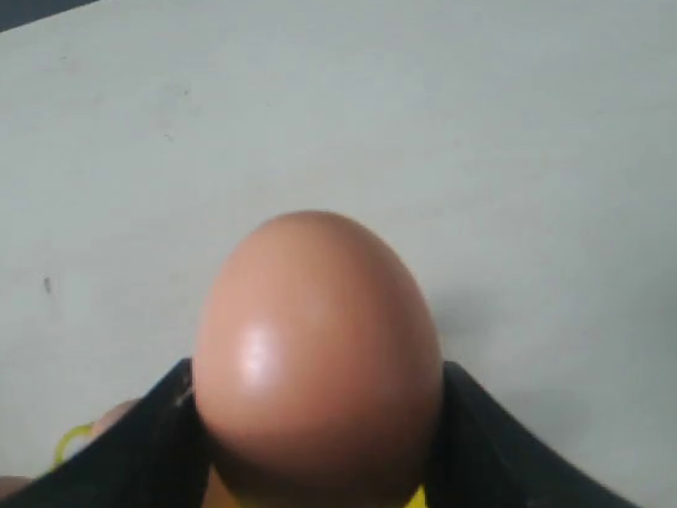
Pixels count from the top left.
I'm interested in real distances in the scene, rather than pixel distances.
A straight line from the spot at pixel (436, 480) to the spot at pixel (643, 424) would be 5.7 in long.
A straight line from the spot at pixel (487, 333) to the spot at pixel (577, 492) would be 6.6 in long.
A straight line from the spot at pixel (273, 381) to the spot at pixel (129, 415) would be 0.9 in long.
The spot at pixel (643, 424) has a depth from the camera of 8.6 in.
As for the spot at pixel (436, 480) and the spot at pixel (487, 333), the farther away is the spot at pixel (487, 333).
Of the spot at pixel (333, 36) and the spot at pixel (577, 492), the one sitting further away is the spot at pixel (333, 36).
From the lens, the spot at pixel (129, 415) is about 3.6 in away.
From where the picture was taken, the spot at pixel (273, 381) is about 3.5 in away.
